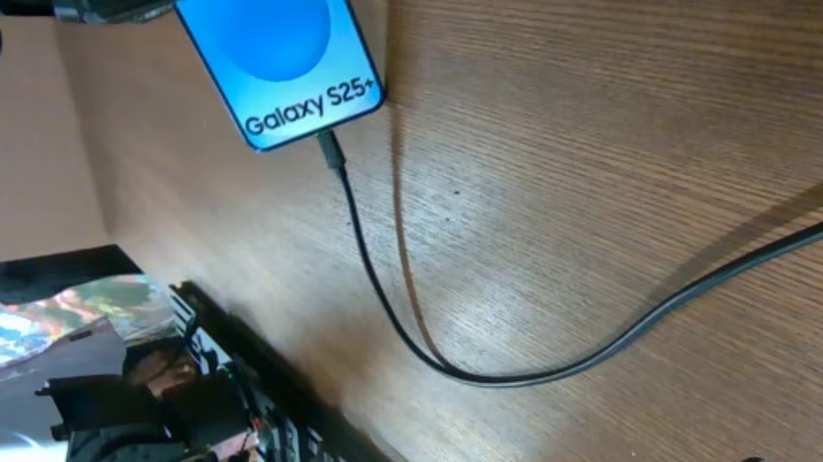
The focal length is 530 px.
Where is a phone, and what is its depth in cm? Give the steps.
Pixel: (280, 46)
Opposite edges: (214, 80), (357, 24)
Size in pixels = √((357 − 214)² + (80 − 24)²) = 154 px
True size ≈ 7.5 cm
Distance = focal length × true size / size in pixels = 530 × 7.5 / 154 = 25.8 cm
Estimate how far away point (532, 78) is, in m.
0.21
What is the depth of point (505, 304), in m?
0.26
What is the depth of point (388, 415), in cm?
36.8
